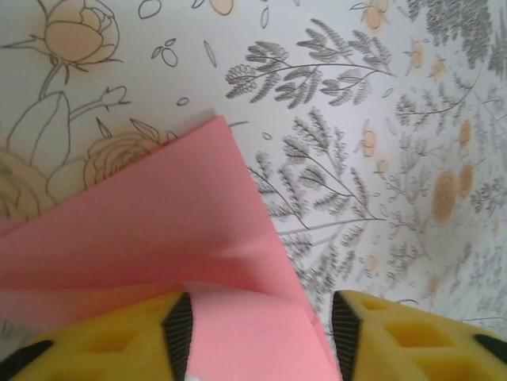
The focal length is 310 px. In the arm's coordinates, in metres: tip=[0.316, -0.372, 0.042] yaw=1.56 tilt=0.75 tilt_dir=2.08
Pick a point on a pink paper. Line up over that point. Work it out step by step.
Pink paper: at (182, 216)
Going straight down, the gripper lands at: (219, 280)
Offset right in the image ~ -0.013 m
Offset up in the image ~ 0.026 m
Image right, in the arm's axes = (cos(yaw), sin(yaw)) = (cos(1.56), sin(1.56)) = (0.011, 1.000)
Image up, in the arm's axes = (-sin(yaw), cos(yaw)) = (-1.000, 0.011)
Move = offset right * image right + offset up * image up = -0.013 * (0.011, 1.000) + 0.026 * (-1.000, 0.011) = (-0.026, -0.013) m
Target = tip + move = (0.316, -0.372) + (-0.026, -0.013) = (0.290, -0.385) m
Length of the move = sqrt((-0.026)**2 + (-0.013)**2) = 0.029 m
Lined up already (within 0.02 m)? 0.029 >= 0.02, so no
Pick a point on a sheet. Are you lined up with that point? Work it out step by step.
Sheet: at (363, 109)
Going straight down, the gripper lands at: (219, 280)
Offset right in the image ~ 0.085 m
Offset up in the image ~ 0.068 m
Image right, in the arm's axes = (cos(yaw), sin(yaw)) = (cos(1.56), sin(1.56)) = (0.011, 1.000)
Image up, in the arm's axes = (-sin(yaw), cos(yaw)) = (-1.000, 0.011)
Move = offset right * image right + offset up * image up = 0.085 * (0.011, 1.000) + 0.068 * (-1.000, 0.011) = (-0.067, 0.086) m
Target = tip + move = (0.316, -0.372) + (-0.067, 0.086) = (0.249, -0.286) m
Length of the move = sqrt((-0.067)**2 + 0.086**2) = 0.109 m
Lined up (within 0.02 m)? 0.109 >= 0.02, so no
